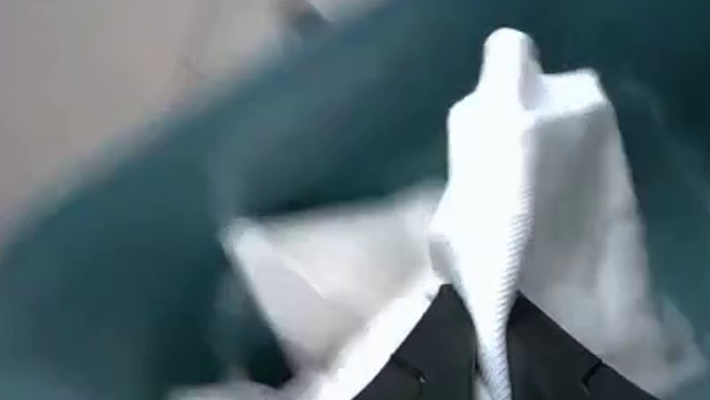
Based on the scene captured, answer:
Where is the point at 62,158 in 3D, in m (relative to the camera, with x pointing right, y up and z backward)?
(-0.183, 0.025, -0.384)

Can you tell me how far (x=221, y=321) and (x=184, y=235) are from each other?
53 mm

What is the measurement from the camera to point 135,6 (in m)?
0.369

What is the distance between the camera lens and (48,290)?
0.218 metres

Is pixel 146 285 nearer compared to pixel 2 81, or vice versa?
pixel 146 285

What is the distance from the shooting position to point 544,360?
0.071m

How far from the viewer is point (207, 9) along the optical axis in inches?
13.69

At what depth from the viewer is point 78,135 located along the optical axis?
1.246 ft

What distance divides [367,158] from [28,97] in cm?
27.5

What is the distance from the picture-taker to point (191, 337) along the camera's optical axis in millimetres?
263

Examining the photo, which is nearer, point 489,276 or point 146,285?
point 489,276

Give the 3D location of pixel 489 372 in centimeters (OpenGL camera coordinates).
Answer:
(2.1, -2.6, -8.4)

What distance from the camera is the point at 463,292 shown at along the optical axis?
94 mm

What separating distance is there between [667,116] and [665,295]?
7.7 cm

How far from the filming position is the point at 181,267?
0.810 ft

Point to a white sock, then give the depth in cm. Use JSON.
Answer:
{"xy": [514, 169], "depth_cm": 9.9}

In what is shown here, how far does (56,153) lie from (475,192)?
353 mm

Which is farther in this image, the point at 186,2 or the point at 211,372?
the point at 186,2
